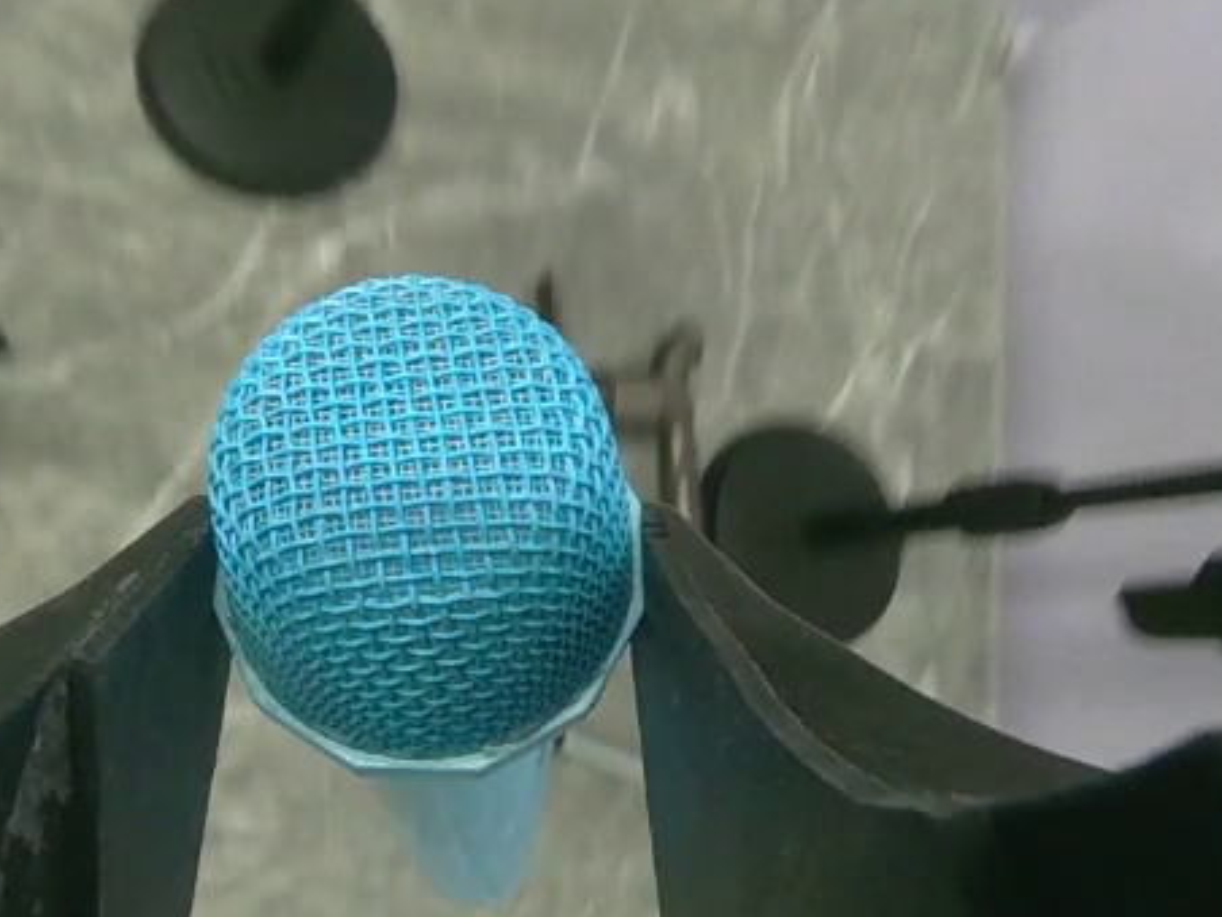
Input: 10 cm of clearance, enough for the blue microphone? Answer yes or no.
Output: yes
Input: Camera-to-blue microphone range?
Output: 11.6 cm
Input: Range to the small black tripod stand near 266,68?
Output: 47.8 cm
